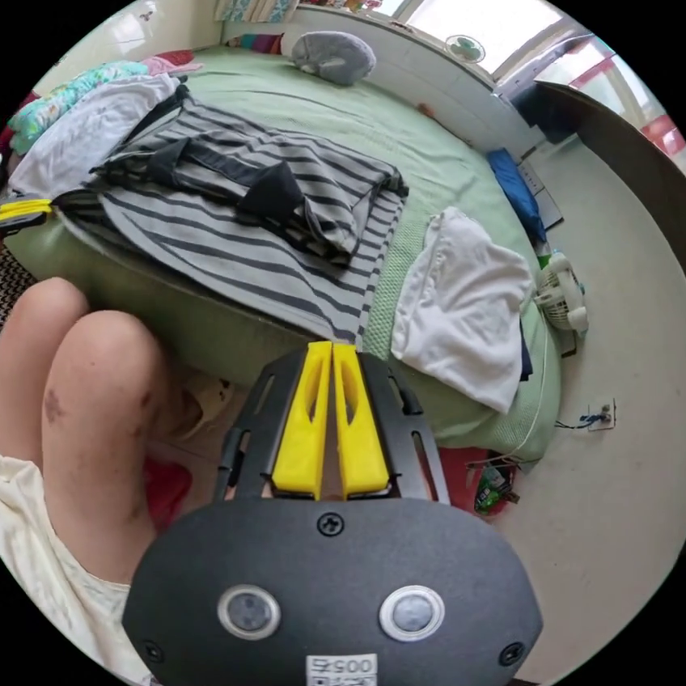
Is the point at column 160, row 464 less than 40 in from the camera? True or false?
True

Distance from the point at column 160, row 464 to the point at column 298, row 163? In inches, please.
~31.4 in

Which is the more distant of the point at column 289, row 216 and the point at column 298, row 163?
The point at column 298, row 163

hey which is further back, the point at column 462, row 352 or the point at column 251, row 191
The point at column 462, row 352

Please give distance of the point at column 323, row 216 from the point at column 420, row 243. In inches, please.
~7.3 in

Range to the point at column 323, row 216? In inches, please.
~10.7 in

